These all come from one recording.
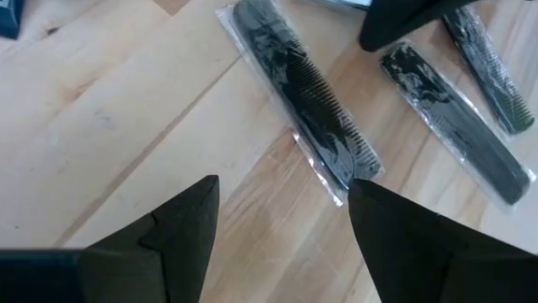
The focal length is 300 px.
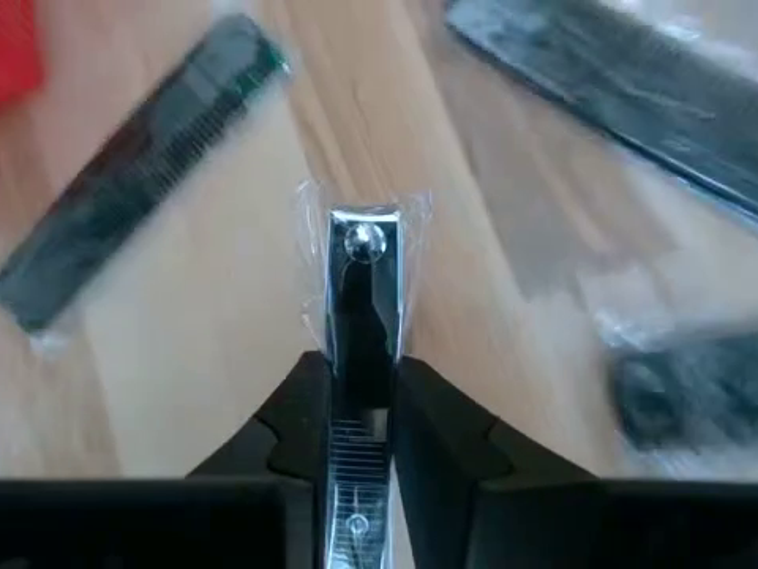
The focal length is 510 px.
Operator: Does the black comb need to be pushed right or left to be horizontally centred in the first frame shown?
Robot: left
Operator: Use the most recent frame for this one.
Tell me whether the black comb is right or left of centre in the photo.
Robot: left
